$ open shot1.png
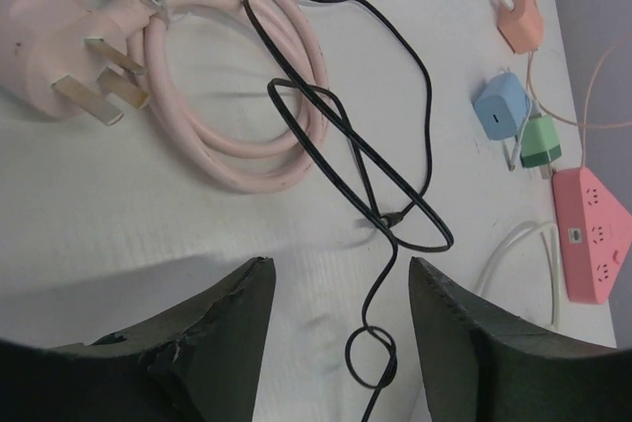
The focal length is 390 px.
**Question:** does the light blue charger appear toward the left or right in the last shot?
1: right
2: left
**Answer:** 1

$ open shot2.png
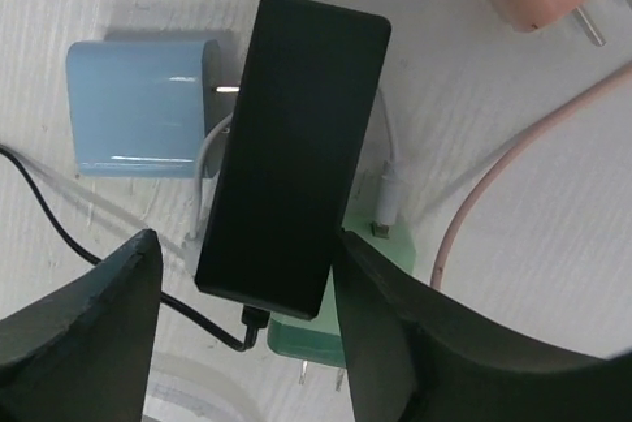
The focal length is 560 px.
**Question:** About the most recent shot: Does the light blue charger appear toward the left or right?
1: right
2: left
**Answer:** 2

